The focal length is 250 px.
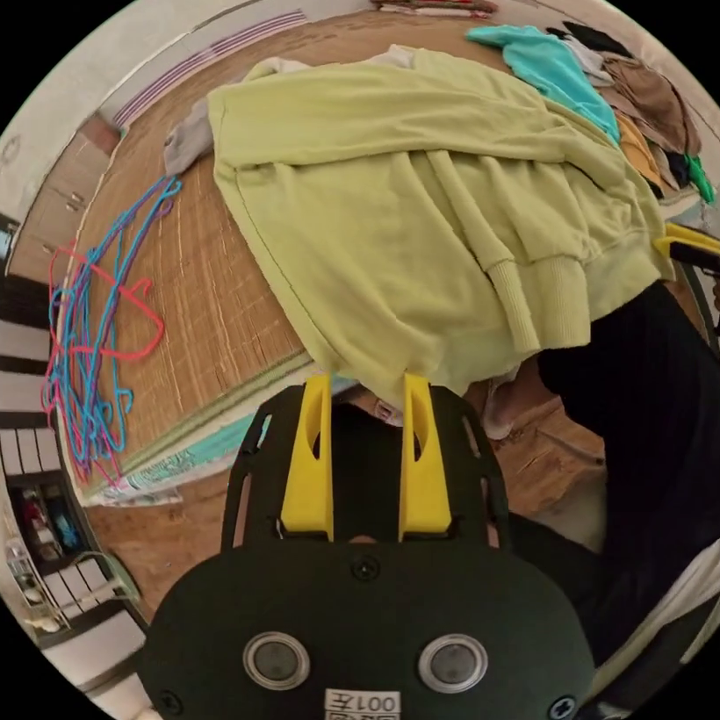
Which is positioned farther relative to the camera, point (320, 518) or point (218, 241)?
point (218, 241)

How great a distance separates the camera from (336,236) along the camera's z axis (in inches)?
7.39

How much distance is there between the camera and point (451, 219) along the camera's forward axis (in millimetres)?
175

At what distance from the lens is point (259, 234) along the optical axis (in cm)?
21.1

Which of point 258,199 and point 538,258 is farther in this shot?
point 258,199

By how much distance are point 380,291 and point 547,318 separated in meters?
0.127

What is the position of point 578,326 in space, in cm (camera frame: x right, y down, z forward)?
(16.0, -2.8, 13.8)

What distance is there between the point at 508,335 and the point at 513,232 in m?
0.086

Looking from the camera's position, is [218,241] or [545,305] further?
[218,241]

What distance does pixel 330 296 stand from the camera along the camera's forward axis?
18.7 cm

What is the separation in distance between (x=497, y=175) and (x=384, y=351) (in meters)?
0.186

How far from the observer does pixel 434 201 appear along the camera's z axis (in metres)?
0.181

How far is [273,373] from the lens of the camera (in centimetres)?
20.0

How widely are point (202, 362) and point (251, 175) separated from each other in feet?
0.716

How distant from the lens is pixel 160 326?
0.234 m

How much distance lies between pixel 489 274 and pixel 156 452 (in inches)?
15.06

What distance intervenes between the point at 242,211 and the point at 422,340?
22.6 centimetres

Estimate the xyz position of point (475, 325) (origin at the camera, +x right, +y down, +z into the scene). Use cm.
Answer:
(8.8, -2.8, 17.6)

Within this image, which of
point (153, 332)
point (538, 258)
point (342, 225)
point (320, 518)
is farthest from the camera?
point (153, 332)

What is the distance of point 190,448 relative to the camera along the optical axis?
21.6cm

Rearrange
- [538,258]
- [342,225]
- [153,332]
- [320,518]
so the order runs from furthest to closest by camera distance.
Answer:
[153,332] → [342,225] → [538,258] → [320,518]

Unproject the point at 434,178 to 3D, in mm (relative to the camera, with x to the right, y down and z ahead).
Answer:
(63, -162, 181)

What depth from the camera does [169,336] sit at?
23.3cm
